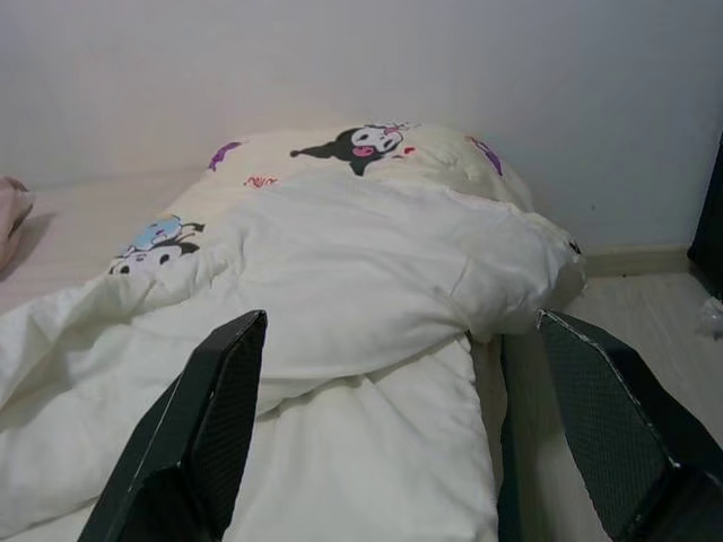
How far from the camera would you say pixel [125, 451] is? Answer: Roughly 7.0cm
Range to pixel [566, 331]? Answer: Roughly 10.0cm
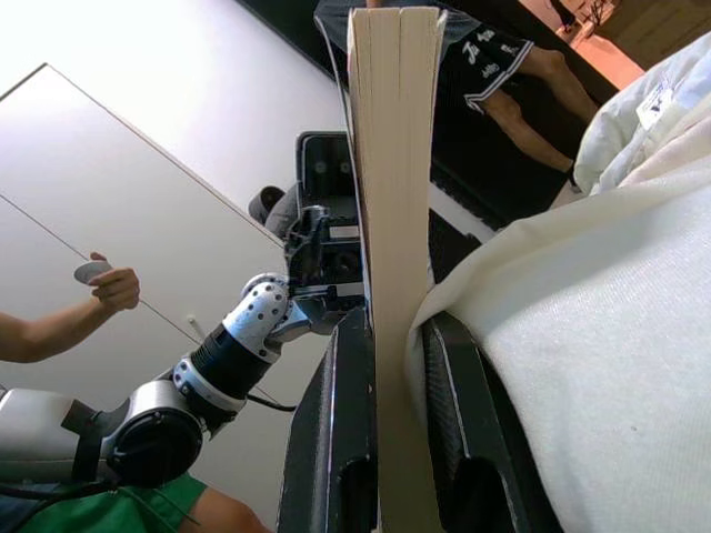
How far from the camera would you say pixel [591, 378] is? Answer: Roughly 7.2cm
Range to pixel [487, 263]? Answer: Roughly 9.7cm
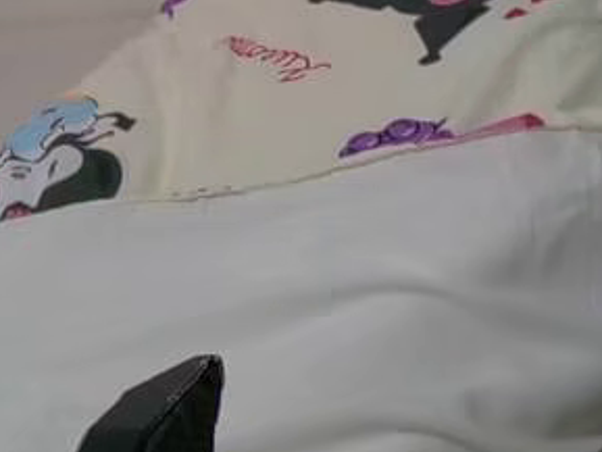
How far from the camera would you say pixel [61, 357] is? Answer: Roughly 42.4cm
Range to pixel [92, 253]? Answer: Roughly 47.5cm
